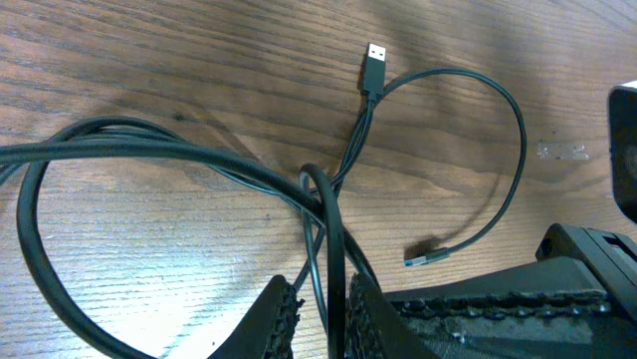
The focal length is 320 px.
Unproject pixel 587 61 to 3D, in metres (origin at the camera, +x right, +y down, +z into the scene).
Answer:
(0.279, -0.124, 0.334)

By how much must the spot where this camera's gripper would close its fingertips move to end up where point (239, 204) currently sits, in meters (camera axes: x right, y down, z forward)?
(-0.047, -0.019, 0.098)

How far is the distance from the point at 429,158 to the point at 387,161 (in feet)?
0.128

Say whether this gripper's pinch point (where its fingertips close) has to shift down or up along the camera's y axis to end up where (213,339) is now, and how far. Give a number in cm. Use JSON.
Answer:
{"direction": "down", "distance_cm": 5.9}

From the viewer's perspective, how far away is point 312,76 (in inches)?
8.31

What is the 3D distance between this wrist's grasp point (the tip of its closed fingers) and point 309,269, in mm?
116

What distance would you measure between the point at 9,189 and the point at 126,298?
75mm

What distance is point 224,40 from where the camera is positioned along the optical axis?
0.620 ft

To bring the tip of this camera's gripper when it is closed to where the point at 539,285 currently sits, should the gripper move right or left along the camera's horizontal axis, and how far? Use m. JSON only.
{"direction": "right", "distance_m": 0.069}

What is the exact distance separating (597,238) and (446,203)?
5.34 inches

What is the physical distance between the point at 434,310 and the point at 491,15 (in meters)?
0.278

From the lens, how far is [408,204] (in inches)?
9.55

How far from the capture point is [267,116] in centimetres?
19.9

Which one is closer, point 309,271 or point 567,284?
point 567,284

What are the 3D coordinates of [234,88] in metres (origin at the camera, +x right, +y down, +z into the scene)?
(-0.051, -0.054, 0.191)

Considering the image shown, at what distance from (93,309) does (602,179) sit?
0.463m

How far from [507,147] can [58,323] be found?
336 millimetres

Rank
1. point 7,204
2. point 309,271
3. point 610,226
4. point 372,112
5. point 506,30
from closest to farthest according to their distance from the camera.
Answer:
point 7,204 → point 309,271 → point 372,112 → point 506,30 → point 610,226

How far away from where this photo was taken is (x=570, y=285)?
0.322 feet

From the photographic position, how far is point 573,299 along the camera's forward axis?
93 millimetres

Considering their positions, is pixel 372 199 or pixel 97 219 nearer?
pixel 97 219

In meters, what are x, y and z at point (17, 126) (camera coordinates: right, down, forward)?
(-0.143, -0.025, 0.151)

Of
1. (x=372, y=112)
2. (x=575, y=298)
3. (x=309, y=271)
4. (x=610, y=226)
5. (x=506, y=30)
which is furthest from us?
(x=610, y=226)

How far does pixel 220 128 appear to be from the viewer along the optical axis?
188 mm

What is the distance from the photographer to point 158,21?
175 millimetres

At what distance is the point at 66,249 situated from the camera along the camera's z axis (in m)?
0.159
